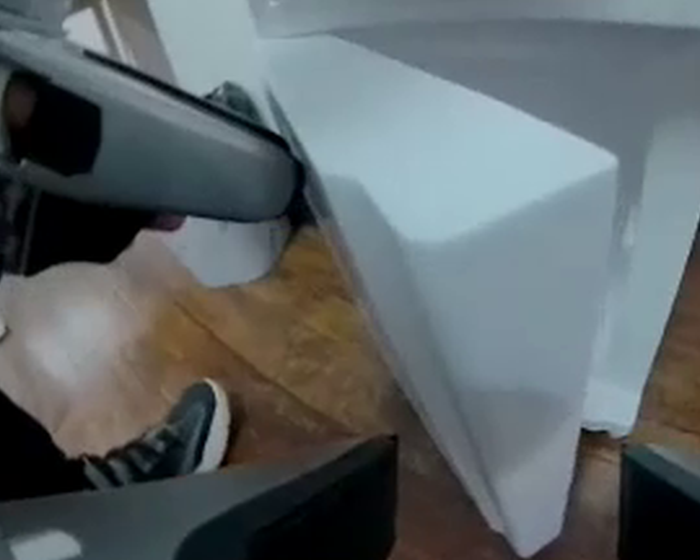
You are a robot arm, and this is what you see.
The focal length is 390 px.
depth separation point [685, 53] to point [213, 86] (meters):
0.658
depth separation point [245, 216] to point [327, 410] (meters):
0.326
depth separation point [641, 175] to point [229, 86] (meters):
0.499
